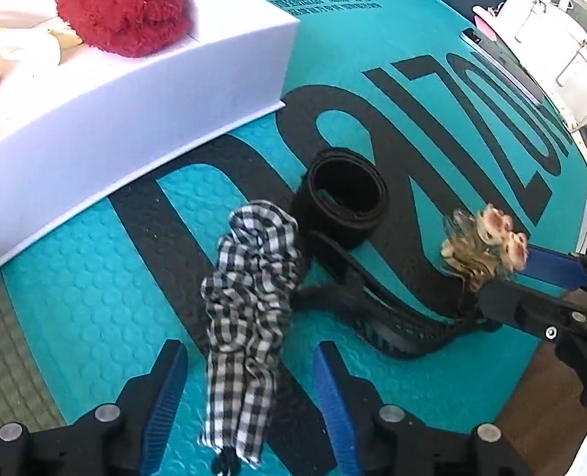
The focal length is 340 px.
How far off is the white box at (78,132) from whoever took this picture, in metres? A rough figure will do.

Approx. 0.10 m

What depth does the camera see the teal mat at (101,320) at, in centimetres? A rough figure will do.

Approx. 12 cm

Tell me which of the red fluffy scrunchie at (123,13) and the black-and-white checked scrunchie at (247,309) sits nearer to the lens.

The black-and-white checked scrunchie

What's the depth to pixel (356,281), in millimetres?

Approx. 140 mm

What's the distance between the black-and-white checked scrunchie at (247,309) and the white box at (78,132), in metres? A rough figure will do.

Approx. 0.09 m

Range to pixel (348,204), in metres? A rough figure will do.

Approx. 0.17 m

